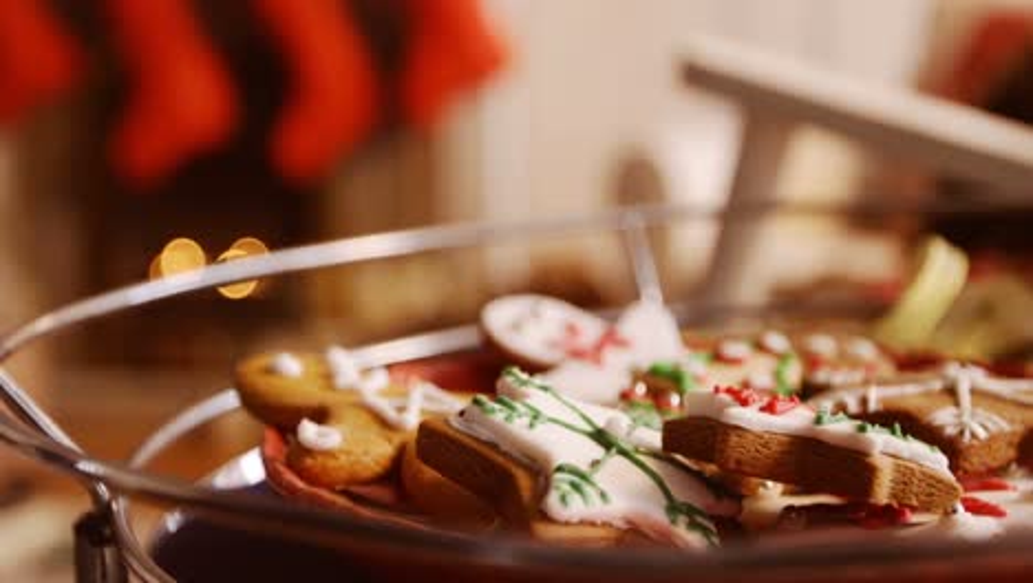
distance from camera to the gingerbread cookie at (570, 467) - 51 cm
